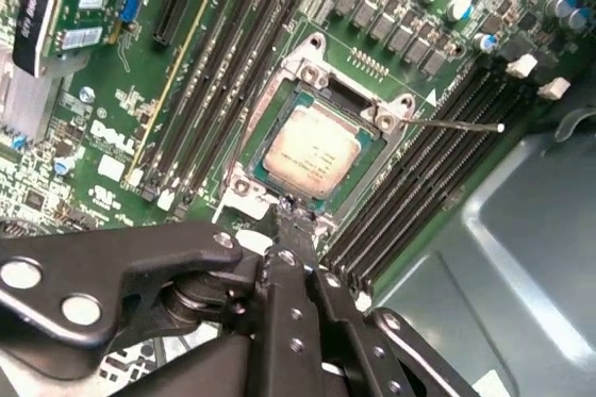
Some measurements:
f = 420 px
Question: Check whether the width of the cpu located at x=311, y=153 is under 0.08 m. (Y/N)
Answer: Y.

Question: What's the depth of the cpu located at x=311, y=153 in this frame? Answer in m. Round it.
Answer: 0.23 m.

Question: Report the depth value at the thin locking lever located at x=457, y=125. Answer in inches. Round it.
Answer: 7 in.

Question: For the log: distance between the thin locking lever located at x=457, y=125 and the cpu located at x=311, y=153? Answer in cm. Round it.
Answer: 8 cm.

